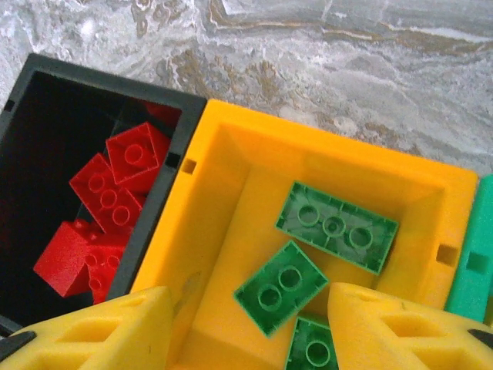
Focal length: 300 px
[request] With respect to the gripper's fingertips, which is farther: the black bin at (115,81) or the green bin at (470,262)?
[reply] The black bin
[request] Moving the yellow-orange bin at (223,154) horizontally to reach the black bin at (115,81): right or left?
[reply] Left
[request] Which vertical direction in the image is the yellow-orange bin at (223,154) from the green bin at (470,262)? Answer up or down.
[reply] Up
